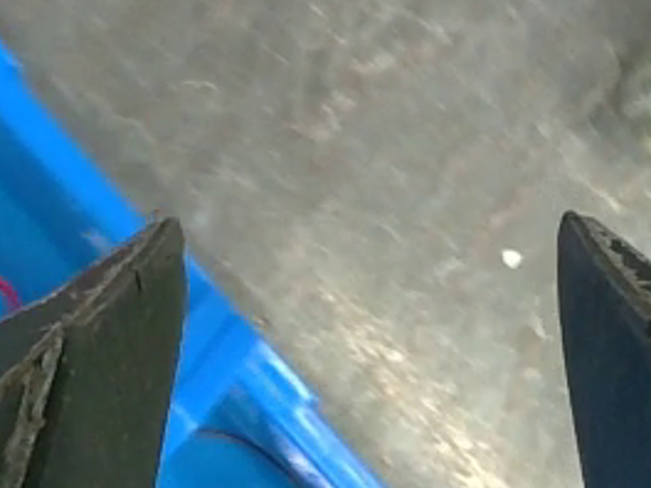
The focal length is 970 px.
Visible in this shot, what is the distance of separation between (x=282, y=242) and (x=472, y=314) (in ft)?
0.281

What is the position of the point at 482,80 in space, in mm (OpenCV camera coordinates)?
(70, -73, 422)

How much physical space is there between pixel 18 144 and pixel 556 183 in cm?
22.7

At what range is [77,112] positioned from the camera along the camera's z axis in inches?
14.97

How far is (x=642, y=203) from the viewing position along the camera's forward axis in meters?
0.435

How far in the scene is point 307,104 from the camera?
0.402 m

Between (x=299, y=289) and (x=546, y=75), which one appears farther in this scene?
(x=546, y=75)

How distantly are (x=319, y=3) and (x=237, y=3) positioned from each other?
0.115 feet

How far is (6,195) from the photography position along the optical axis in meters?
0.367

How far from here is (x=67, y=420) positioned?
9.6 cm

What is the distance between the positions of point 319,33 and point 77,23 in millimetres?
99

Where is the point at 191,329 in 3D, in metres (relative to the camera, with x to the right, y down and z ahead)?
(-0.041, 0.025, 0.305)

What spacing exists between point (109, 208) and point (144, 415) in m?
0.211

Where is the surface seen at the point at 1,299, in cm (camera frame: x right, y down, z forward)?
(-11.7, 1.9, 36.3)

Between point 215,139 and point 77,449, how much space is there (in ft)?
0.984

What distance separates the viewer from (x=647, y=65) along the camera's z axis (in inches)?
16.48

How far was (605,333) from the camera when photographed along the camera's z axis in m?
0.116

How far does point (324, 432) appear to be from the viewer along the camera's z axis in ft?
1.102

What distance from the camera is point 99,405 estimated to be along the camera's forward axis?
10.6 centimetres
